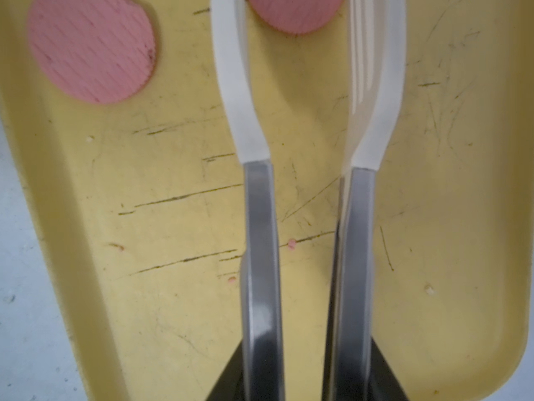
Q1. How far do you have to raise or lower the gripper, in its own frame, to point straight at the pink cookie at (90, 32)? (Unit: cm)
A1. 9.0 cm up

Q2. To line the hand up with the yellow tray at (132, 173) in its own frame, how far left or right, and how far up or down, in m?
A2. 0.075 m left and 0.040 m up

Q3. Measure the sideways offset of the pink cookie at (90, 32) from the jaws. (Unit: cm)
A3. 8.2 cm left

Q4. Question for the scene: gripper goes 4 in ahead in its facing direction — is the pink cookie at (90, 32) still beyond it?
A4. no

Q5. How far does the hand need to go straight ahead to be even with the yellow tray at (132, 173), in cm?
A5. 4.6 cm

